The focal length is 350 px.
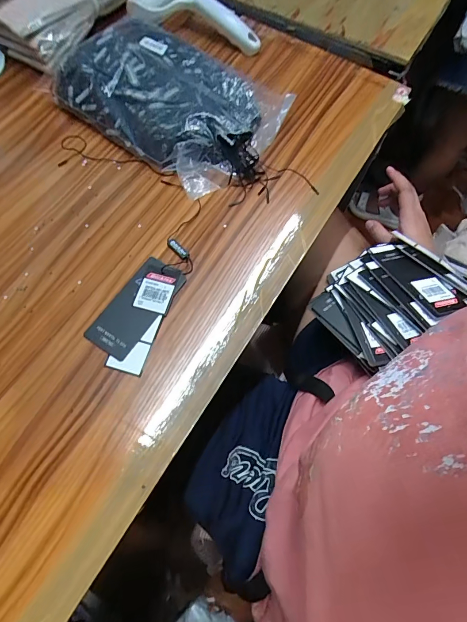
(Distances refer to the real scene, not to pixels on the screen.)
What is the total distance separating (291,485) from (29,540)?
0.22m

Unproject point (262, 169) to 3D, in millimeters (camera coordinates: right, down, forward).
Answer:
(36, -175, 428)

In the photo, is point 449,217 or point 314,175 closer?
point 314,175

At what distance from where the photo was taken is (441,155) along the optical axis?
3.798ft

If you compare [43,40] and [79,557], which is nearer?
[79,557]

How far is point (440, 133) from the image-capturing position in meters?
1.13

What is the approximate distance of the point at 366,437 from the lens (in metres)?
0.20

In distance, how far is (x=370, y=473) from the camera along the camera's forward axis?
0.18 meters

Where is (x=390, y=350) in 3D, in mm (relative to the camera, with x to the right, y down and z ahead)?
(162, 40, 359)

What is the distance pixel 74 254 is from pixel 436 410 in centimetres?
35.9

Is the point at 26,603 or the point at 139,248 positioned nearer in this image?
the point at 26,603

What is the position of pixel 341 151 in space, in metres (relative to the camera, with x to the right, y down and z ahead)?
(0.140, -0.206, 0.449)

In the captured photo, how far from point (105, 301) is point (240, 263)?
14.9cm

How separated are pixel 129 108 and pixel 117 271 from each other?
0.21 metres

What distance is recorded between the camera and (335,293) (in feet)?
1.36

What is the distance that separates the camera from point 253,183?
42.1 cm

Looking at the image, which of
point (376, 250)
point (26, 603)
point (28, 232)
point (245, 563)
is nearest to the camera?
point (26, 603)

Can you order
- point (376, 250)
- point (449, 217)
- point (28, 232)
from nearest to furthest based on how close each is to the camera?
point (28, 232) → point (376, 250) → point (449, 217)

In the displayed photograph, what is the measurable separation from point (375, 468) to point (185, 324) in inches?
8.67

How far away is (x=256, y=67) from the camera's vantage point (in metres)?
0.50

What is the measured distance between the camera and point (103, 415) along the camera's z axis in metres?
0.32

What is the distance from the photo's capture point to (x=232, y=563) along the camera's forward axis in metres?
0.35

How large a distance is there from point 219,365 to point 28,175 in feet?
1.07
